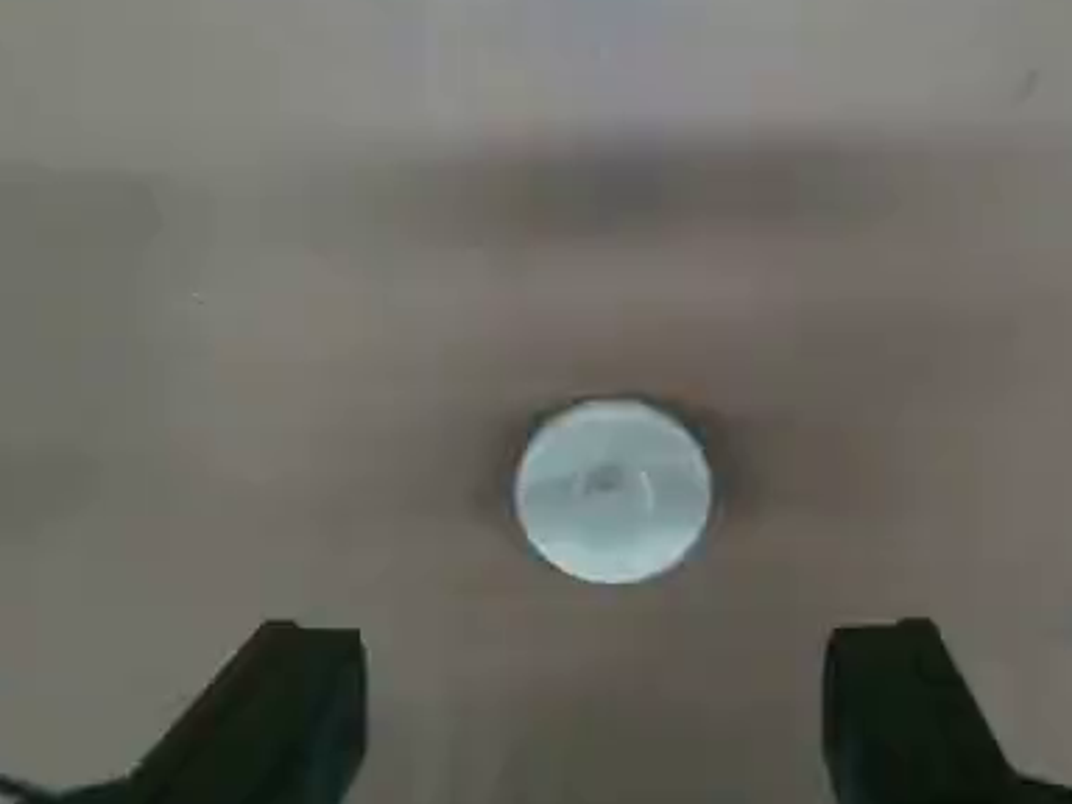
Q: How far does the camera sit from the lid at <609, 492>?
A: 34.4 centimeters
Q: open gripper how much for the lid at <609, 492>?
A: 6.3 centimeters
